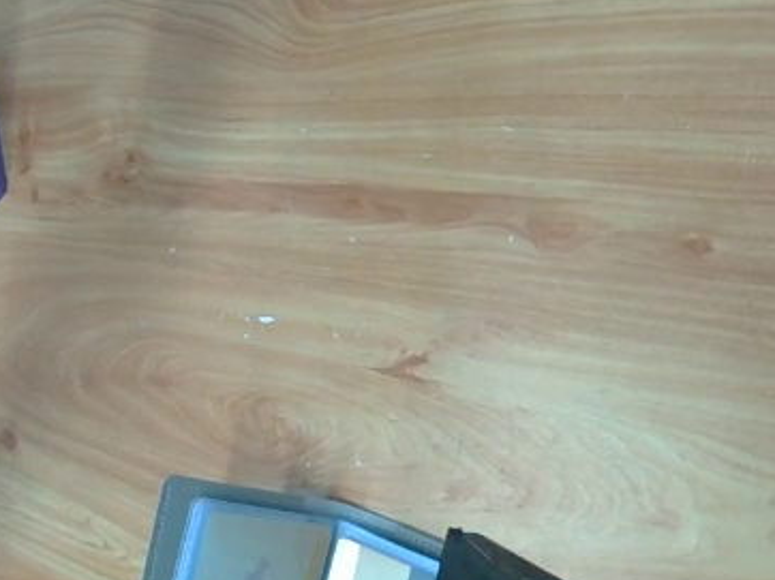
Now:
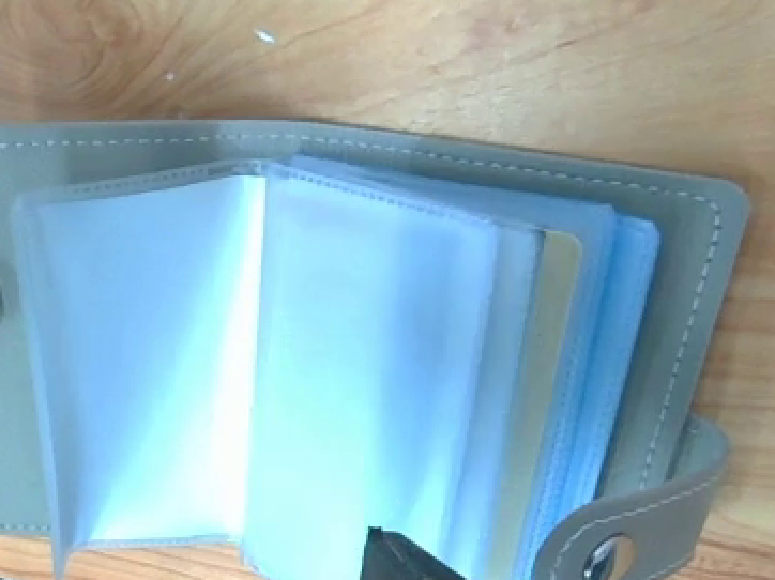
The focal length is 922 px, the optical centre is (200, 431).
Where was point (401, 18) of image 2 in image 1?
[419, 475]
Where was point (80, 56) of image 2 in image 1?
[266, 439]
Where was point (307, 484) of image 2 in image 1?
out of view
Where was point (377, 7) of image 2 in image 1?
[410, 467]
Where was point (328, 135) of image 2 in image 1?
[376, 517]
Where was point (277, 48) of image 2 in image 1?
[362, 469]
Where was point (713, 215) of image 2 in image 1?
out of view
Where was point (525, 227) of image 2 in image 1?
out of view
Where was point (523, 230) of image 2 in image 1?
out of view
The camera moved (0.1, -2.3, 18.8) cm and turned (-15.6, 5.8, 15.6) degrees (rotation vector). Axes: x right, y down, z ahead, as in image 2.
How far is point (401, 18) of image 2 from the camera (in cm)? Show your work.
Match in image 1: (419, 475)
Lens distortion: small
Without the rotation = (419, 475) rotated by (15.6, -5.8, -15.6) degrees = (298, 175)
Disparity in y = 175 − 18 = 157 px
Pixels from centre = 175 − 431 = -256 px
Depth = (focal length × move down − pixels from centre × move ahead) / disparity = (922 × (-2.3) − (-256) × 18.8) / 157 = (-2120.6 − (-4812.8)) / 157 = 2692.2 / 157 = 17.1 cm
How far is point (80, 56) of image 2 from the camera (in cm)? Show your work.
Match in image 1: (266, 439)
Lens distortion: small
Without the rotation = (266, 439) rotated by (15.6, -5.8, -15.6) degrees = (139, 179)
Disparity in y = 179 − 56 = 123 px
Pixels from centre = 179 − 431 = -252 px
Depth = (focal length × move down − pixels from centre × move ahead) / disparity = (922 × (-2.3) − (-252) × 18.8) / 123 = (-2120.6 − (-4737.6)) / 123 = 2617 / 123 = 21.3 cm
